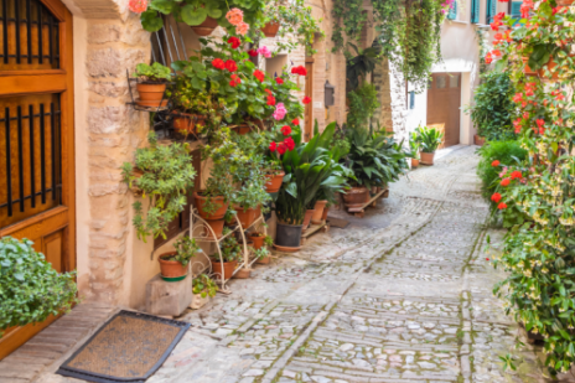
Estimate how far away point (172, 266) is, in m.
5.129
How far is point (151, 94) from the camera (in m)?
4.766
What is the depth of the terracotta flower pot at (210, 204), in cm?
572.7
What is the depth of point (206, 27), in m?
5.297
